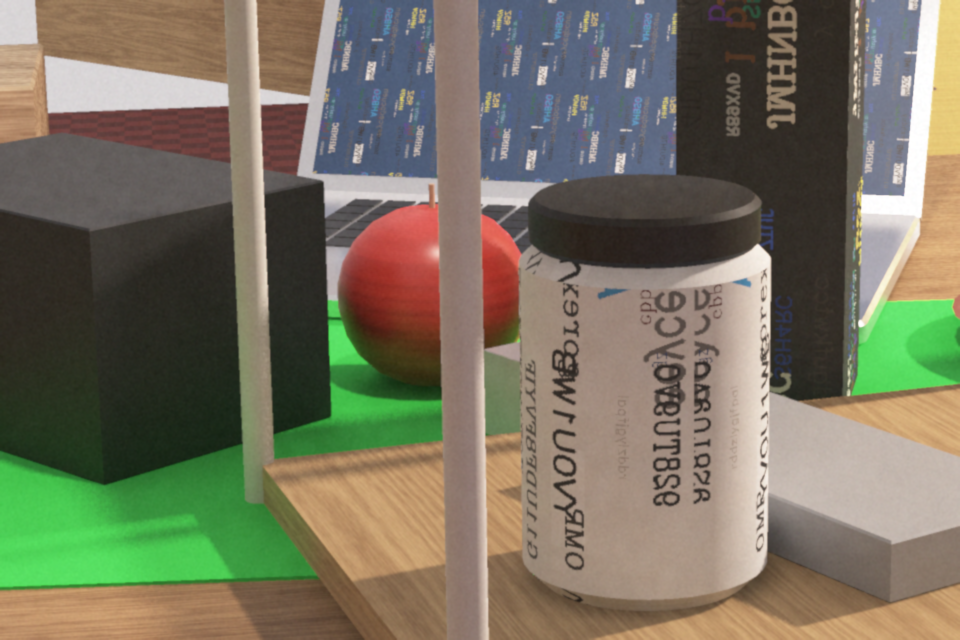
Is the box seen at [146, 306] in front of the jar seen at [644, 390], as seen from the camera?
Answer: No
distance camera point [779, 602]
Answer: 77.4 cm from the camera.
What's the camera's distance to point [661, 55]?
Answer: Around 138.7 cm.
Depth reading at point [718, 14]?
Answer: I'd estimate 97.2 cm.
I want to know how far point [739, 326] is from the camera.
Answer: 75.1 cm from the camera.
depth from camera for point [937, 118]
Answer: Estimated at 237.6 cm.
